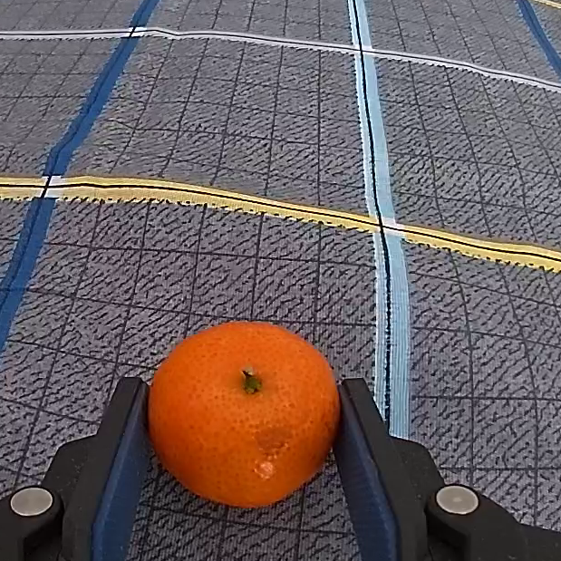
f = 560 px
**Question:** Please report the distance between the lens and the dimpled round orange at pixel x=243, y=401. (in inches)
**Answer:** Approx. 3.9 inches

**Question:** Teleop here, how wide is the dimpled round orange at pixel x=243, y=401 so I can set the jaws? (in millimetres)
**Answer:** Approx. 36 millimetres

